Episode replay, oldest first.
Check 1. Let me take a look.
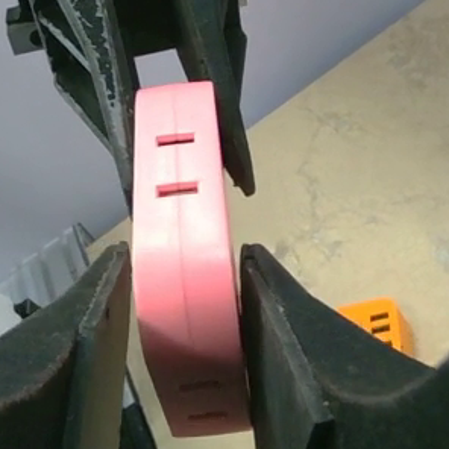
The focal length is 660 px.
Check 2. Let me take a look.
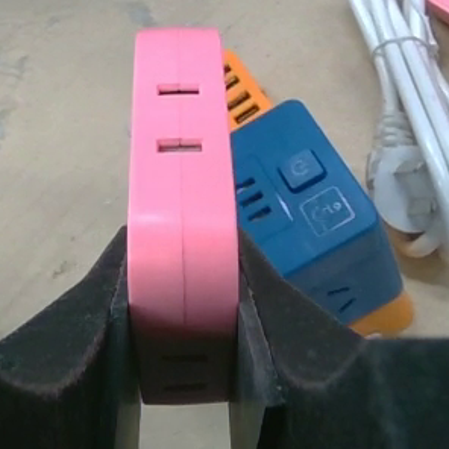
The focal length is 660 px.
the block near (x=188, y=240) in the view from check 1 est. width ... 17 millimetres
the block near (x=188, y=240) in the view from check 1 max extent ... 69 millimetres
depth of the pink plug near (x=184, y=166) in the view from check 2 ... 105 millimetres
